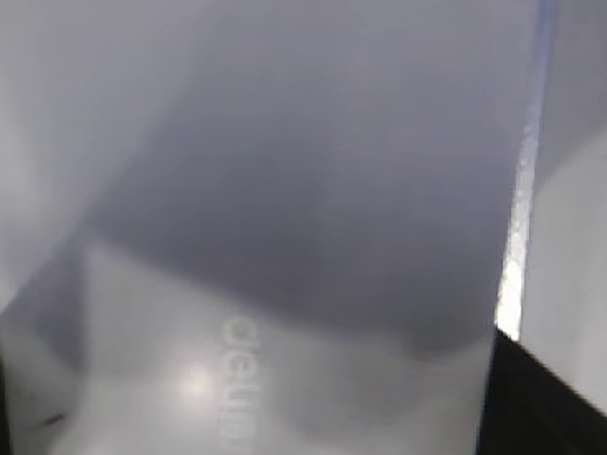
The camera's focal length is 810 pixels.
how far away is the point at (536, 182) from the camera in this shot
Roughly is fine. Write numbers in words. One hundred forty millimetres
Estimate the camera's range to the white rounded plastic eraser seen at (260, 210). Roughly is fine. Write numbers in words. Ninety-three millimetres
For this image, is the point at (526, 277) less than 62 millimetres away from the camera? No
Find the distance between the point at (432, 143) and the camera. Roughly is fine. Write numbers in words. Ninety millimetres
